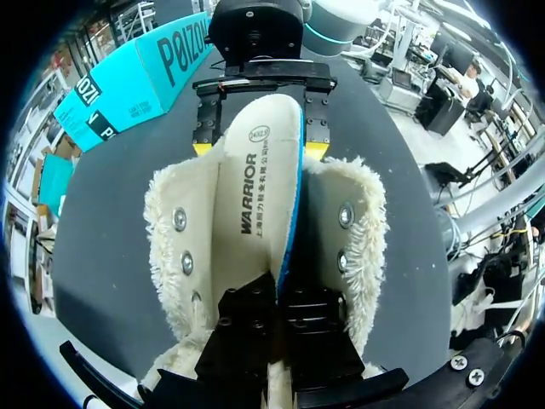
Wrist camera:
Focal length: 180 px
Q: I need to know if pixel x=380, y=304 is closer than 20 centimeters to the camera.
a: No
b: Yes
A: b
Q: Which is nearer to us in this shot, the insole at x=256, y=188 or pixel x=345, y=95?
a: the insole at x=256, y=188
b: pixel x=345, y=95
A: a
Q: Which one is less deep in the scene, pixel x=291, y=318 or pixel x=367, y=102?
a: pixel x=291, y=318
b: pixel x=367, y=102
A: a
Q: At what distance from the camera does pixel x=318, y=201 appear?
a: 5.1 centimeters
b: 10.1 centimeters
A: b
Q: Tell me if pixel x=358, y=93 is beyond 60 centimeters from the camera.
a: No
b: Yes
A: a
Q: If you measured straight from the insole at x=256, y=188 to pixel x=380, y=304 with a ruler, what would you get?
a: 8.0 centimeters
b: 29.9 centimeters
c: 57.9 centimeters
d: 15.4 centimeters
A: d
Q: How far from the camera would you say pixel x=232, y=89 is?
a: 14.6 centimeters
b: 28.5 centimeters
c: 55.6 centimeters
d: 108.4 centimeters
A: a
